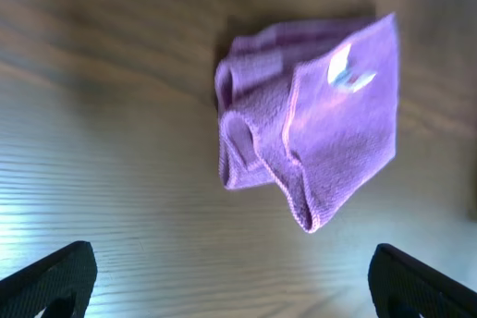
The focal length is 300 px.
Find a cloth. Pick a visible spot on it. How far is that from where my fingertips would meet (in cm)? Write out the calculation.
Where the fingertips would meet: pixel (226, 258), depth ≈ 9.5 cm
Cloth: pixel (308, 110), depth ≈ 21.2 cm
Forward = object depth - fingertip depth = 21.2 - 9.5 = 11.7 cm
Right of the fingertips ≈ 5.7 cm
Down from the fingertips ≈ -6.3 cm
Total distance = √(forward² + right² + down²) = √(11.7² + 5.7² + (-6.3)²) = 14.5 cm
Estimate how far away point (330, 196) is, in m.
0.214
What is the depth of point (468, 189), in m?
0.410
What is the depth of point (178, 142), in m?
0.209
